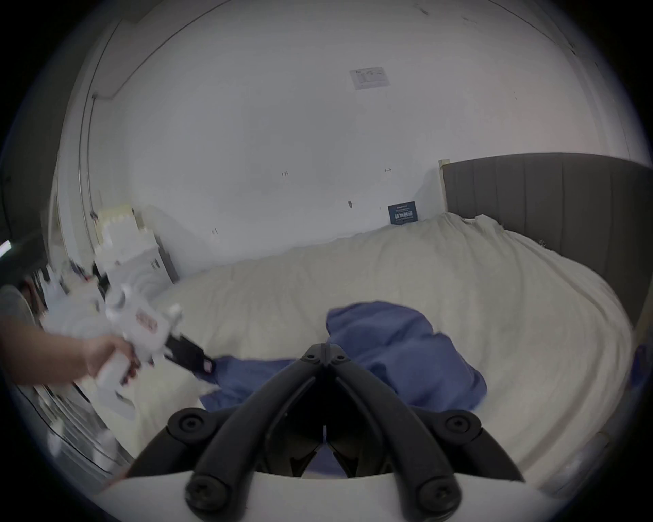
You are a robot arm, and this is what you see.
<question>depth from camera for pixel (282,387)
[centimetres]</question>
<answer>Around 6.5 centimetres</answer>
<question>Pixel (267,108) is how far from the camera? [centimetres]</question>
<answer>Around 93.2 centimetres</answer>
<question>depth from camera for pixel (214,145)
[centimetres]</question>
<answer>Around 102.7 centimetres</answer>
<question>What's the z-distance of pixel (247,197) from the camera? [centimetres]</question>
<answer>Around 114.8 centimetres</answer>
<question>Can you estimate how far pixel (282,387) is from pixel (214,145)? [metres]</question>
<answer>Around 1.489 metres</answer>
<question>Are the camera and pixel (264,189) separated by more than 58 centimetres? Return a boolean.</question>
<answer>True</answer>
